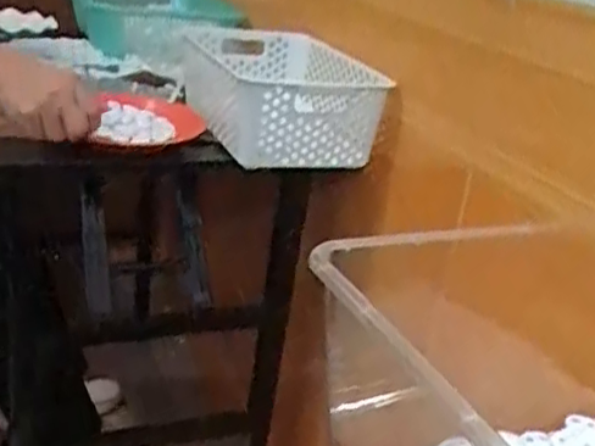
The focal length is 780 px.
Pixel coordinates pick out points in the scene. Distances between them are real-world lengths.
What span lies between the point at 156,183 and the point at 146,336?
0.40 m

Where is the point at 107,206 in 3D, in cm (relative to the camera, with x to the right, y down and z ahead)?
(-26.0, -2.3, 106.1)

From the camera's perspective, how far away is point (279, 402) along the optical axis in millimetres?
1223

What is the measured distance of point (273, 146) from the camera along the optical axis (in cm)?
94.3

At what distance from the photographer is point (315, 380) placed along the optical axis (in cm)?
120.0

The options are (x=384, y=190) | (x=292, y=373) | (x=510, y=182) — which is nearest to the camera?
(x=510, y=182)

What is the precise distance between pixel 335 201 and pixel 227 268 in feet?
0.72

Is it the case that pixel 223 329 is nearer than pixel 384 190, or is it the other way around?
pixel 384 190

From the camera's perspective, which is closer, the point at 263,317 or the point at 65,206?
the point at 65,206

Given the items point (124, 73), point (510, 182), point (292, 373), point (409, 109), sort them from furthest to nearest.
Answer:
point (124, 73)
point (292, 373)
point (409, 109)
point (510, 182)

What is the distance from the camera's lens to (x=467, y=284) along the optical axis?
0.86 meters

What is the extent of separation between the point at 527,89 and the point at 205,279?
608 mm

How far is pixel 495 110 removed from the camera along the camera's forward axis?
81.2 centimetres

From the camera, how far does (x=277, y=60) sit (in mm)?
1258

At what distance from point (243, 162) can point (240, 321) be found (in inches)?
14.37

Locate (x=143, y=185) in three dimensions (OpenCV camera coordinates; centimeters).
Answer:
(-20.4, -4.9, 102.4)

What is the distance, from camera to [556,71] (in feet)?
2.61

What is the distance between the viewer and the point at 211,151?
1.02 metres

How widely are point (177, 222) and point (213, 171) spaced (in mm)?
120

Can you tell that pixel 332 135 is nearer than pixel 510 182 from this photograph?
No

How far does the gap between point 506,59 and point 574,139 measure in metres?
0.12

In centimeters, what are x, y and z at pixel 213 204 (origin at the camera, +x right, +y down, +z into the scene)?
(-11.7, -2.6, 108.6)

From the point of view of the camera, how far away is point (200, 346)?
1360mm
